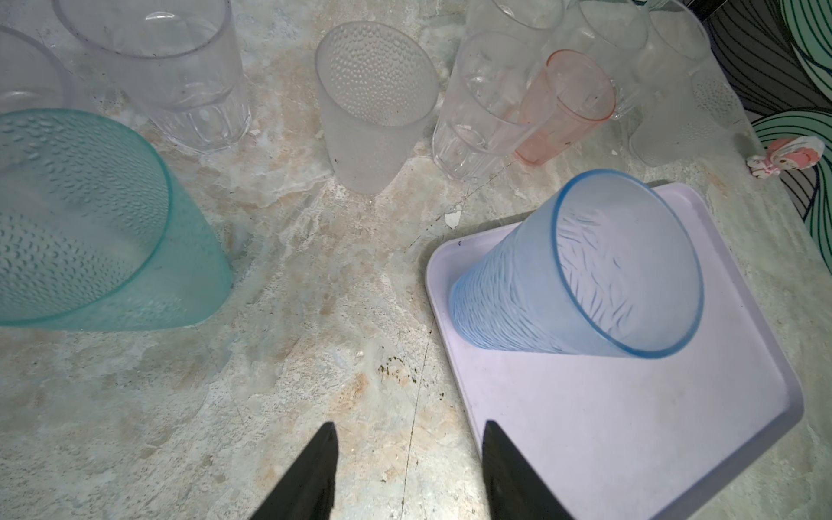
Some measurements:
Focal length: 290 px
For the jaws to reach the frosted tumbler located at 556,264, they need to travel 6cm to the right, 4cm up and 4cm forward.
